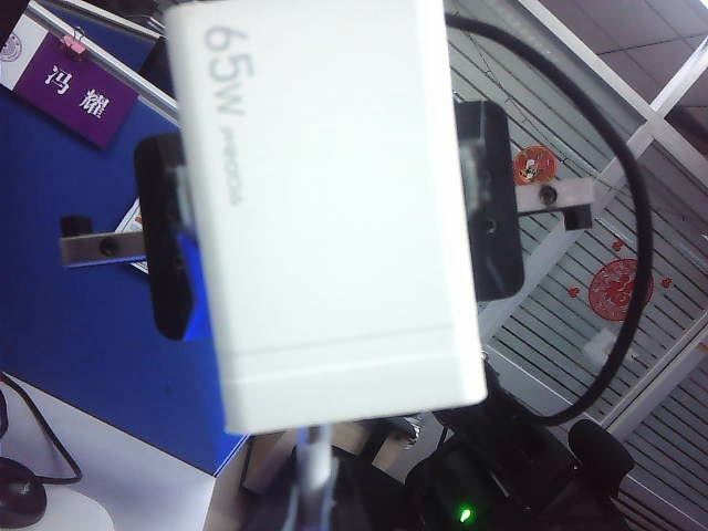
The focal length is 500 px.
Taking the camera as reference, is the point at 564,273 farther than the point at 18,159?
Yes

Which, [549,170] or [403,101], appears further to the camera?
[549,170]

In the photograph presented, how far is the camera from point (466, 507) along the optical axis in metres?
0.446

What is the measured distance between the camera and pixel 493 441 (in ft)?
1.243

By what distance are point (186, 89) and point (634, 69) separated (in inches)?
94.45

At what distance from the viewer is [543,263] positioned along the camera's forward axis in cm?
180.7

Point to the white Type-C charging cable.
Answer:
(315,470)

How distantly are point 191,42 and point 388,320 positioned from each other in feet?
0.169

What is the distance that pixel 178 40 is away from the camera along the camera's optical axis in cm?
7.6

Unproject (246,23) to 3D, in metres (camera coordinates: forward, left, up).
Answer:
(0.075, 0.017, 0.036)

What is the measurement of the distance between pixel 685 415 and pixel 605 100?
1.406 m

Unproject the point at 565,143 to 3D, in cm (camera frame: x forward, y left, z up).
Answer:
(171.9, -68.9, 42.2)

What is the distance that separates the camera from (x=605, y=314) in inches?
74.72

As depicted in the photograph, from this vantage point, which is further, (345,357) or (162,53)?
(162,53)

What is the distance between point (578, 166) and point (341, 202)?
1847 millimetres

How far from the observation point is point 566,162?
1751 millimetres

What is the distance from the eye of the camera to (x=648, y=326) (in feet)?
6.452

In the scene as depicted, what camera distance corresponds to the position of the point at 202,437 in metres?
0.762
